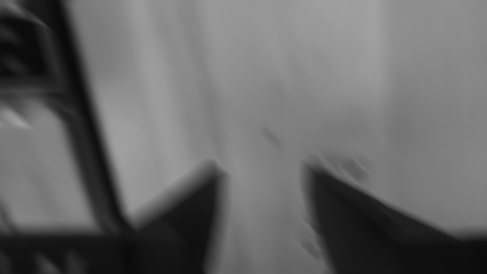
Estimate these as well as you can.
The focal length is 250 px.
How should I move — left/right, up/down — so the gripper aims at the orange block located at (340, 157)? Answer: right: 4 cm; up: 0 cm
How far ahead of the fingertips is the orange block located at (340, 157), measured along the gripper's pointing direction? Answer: 2 cm
